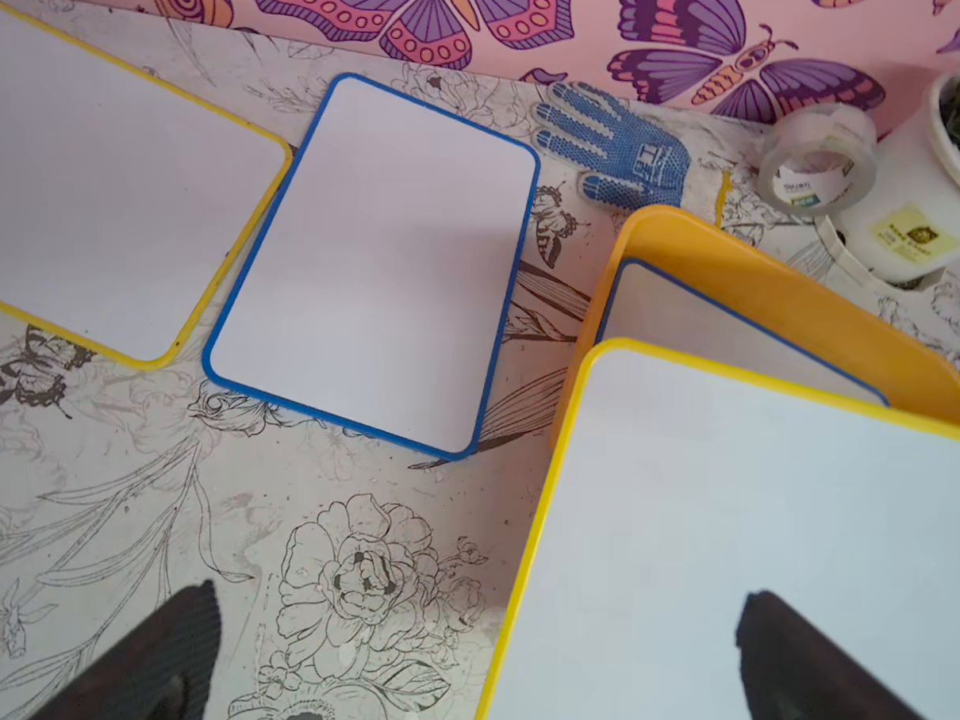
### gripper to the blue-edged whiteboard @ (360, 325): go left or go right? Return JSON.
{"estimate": "left"}

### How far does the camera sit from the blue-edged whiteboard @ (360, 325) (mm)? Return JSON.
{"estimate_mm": 423}

